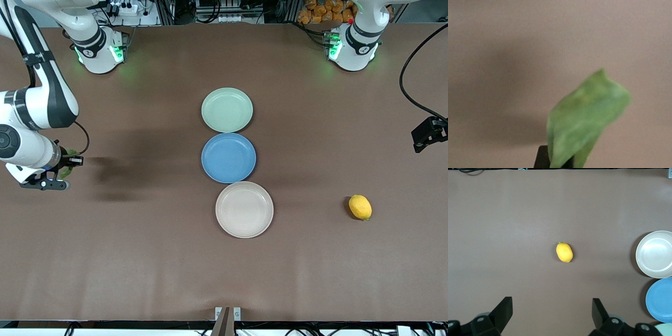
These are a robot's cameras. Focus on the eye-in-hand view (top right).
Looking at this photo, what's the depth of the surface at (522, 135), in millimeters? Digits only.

289

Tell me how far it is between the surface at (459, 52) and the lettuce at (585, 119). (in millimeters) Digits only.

159

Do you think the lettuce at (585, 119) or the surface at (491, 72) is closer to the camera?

lettuce at (585, 119)

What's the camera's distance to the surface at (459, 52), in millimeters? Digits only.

253

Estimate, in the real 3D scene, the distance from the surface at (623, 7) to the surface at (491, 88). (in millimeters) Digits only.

128

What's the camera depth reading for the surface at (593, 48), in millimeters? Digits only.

257

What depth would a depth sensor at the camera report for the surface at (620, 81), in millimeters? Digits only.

272

